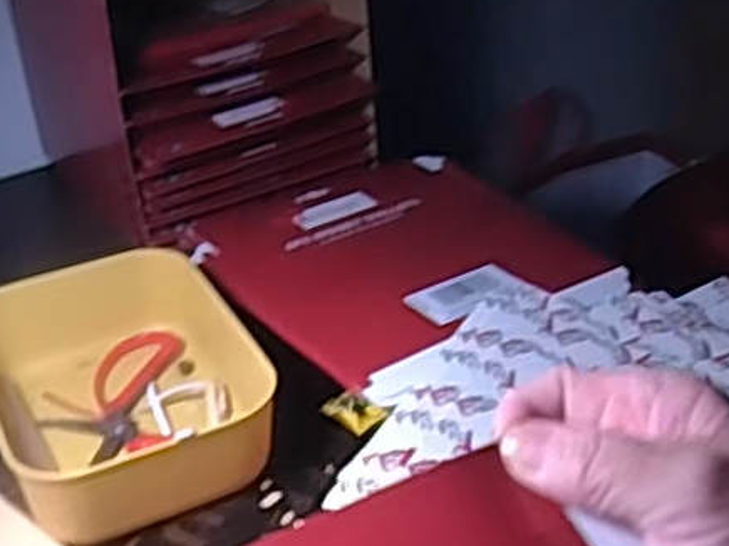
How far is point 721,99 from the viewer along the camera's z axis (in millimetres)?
1269

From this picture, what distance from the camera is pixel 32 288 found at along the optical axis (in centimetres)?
65.2

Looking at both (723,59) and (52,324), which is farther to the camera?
(723,59)

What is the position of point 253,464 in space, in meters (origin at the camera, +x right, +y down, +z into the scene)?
(-0.058, 0.100, 0.550)

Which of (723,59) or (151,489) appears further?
(723,59)

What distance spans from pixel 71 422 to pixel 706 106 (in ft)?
3.118

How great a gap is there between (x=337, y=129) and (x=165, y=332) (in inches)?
9.91

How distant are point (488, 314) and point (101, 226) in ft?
1.735

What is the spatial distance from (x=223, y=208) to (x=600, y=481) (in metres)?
0.521

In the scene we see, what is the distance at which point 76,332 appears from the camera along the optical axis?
0.660m

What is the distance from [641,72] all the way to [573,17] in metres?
0.111

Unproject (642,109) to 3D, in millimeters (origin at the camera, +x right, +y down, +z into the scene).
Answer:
(360, -212, 1335)

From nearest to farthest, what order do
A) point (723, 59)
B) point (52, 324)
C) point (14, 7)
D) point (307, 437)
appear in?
point (307, 437), point (52, 324), point (14, 7), point (723, 59)

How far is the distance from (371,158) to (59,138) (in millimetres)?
281

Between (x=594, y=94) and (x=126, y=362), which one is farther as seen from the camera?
(x=594, y=94)

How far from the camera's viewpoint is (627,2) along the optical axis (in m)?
1.276

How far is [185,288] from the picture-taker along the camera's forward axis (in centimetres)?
66.2

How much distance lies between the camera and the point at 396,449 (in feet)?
1.614

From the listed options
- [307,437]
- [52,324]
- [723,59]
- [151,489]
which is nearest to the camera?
[151,489]

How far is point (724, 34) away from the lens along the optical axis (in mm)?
1239

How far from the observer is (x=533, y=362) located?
54.7 centimetres

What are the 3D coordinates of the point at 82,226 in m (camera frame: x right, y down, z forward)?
(-0.268, -0.044, 0.984)

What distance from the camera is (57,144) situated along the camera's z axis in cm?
91.0
